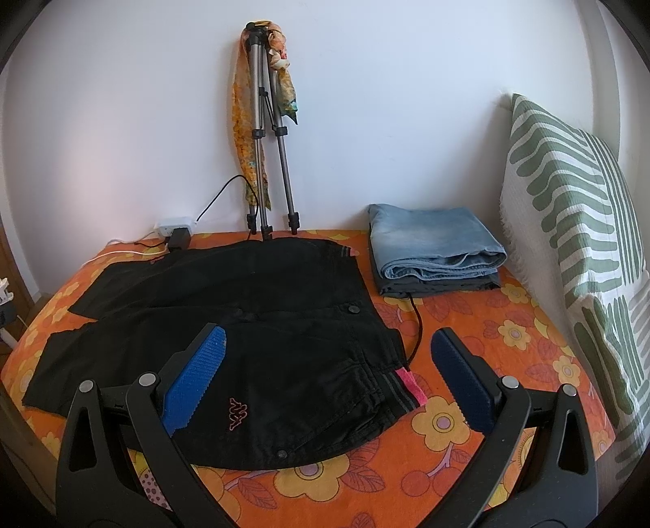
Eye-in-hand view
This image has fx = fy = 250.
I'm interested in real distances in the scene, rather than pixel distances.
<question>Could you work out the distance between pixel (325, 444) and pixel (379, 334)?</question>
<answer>About 173 millimeters.</answer>
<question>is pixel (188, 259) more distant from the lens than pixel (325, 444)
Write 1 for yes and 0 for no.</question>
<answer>1</answer>
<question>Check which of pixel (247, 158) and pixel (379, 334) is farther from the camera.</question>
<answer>I'd go with pixel (247, 158).</answer>
